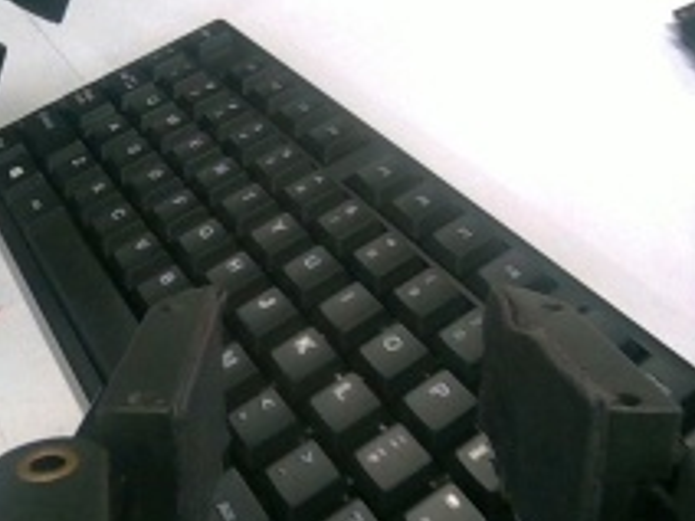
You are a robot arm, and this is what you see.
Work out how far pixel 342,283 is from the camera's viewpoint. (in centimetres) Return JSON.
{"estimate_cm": 20.6}
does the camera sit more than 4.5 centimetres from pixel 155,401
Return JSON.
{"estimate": true}
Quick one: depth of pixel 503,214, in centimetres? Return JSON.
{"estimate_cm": 24.6}
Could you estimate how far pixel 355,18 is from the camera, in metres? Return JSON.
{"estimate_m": 0.338}
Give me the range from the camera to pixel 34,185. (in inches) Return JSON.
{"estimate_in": 9.9}
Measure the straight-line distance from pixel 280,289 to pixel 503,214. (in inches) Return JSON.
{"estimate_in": 3.3}
